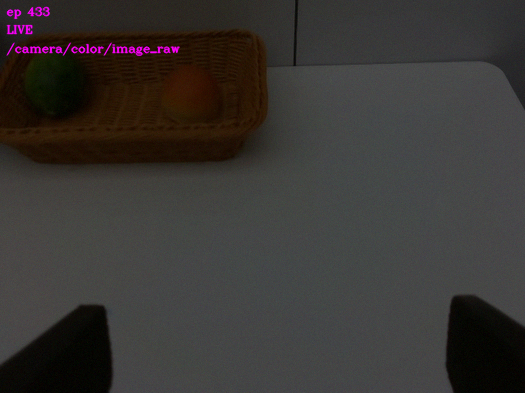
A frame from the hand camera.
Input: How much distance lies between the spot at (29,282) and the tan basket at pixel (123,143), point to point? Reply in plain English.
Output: That's roughly 6.3 in.
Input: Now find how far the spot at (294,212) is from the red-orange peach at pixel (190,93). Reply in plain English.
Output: Estimated: 7.0 in.
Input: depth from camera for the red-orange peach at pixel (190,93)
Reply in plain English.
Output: Its depth is about 21.4 in.
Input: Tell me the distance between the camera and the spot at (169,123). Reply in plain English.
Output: The depth is 22.8 in.
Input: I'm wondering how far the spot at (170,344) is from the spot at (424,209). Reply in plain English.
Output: approx 10.6 in
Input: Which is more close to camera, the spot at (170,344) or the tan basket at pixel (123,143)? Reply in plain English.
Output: That's the spot at (170,344).
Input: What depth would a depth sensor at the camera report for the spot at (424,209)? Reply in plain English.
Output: It's 19.1 in away.
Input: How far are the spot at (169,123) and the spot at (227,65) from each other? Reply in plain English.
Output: They're about 4.6 in apart.
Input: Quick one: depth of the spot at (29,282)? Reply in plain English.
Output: Roughly 17.5 in from the viewpoint.
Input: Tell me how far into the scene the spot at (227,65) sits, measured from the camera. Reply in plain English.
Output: About 24.9 in.
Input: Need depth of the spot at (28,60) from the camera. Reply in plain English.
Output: About 23.2 in.
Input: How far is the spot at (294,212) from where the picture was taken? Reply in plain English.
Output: Estimated at 19.3 in.
